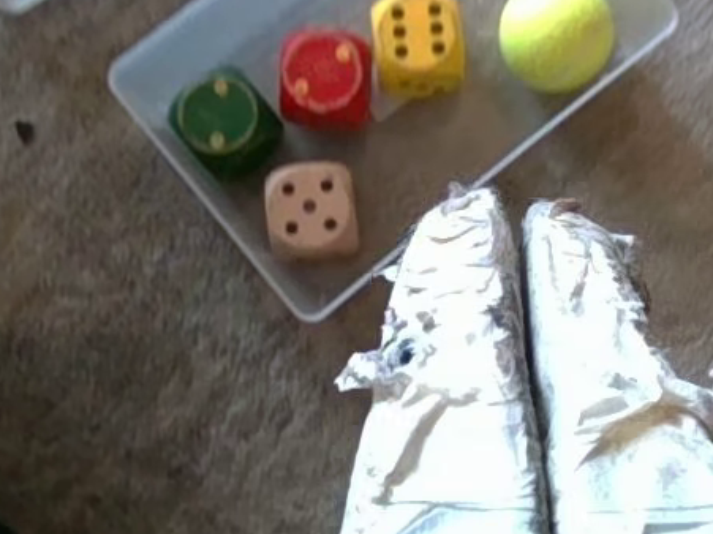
With respect to the beige die at (x=310, y=209), what is the relative position of the green die at (x=222, y=122) along the camera's left/right, up/down and forward/back axes? Give it in mm.
Answer: 50 to the left, then 49 up, then 1 forward
Is the width of the green die at (x=222, y=122) too great for fingers that open to 100 mm?
Answer: No
Which way along the image's horizontal axis does the green die at (x=222, y=122) need to go to meet the yellow die at (x=418, y=40)? Reply with left or right.
Answer: right
To head to the beige die at (x=310, y=209), should the yellow die at (x=418, y=40) move down or up in the image?
Answer: down
Quick check: is the beige die at (x=310, y=209) less than 20 mm wide?
Answer: No
